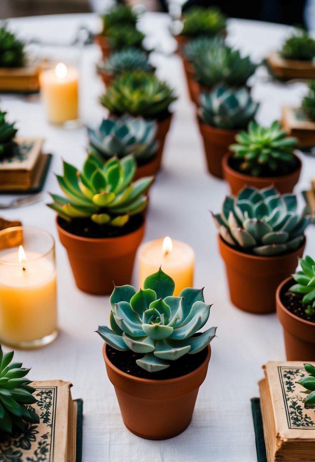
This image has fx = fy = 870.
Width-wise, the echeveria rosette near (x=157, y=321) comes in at 9.3 cm.
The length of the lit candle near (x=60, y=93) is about 9.1 cm.
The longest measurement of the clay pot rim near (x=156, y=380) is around 7.5 cm.
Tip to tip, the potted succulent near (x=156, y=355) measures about 13.4 cm.
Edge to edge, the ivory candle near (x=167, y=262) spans 5.5 cm.
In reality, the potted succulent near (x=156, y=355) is 8.4 cm wide.
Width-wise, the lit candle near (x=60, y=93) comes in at 5.3 cm.
